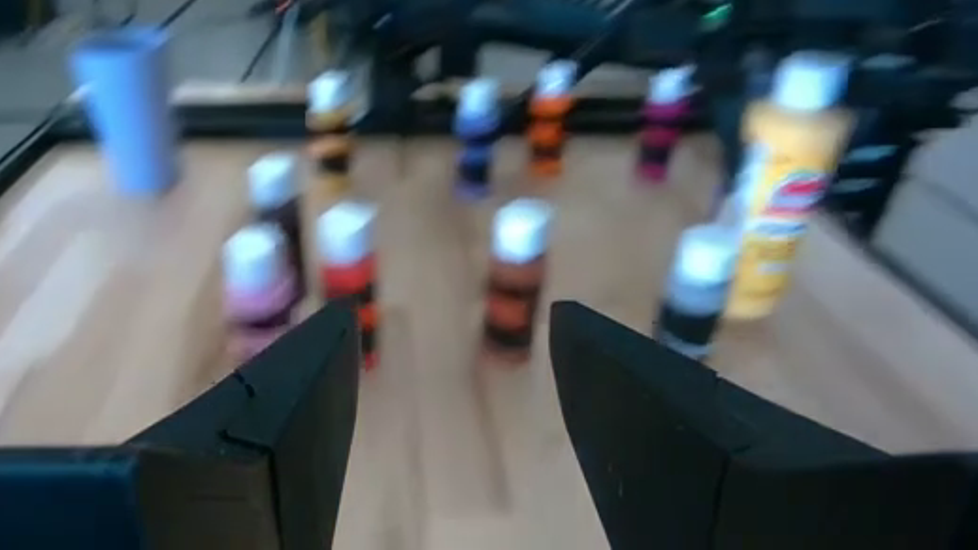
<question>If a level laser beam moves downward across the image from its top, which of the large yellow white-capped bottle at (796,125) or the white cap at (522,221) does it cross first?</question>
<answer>the large yellow white-capped bottle</answer>
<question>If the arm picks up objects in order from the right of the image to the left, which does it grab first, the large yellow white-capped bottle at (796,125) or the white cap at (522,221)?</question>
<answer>the large yellow white-capped bottle</answer>
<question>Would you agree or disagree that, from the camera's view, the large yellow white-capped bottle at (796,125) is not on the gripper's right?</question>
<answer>disagree</answer>
